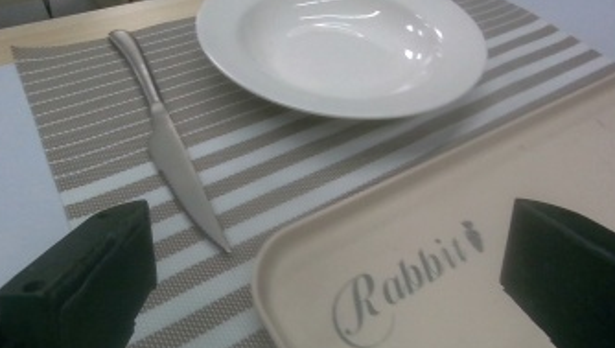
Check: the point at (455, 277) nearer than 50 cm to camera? Yes.
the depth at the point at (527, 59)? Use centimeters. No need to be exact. ~36 cm.
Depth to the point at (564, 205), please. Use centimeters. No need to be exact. ~25 cm.
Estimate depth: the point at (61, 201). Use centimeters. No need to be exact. ~21 cm.
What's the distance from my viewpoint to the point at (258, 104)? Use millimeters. ~284 mm.
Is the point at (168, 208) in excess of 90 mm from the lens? Yes.
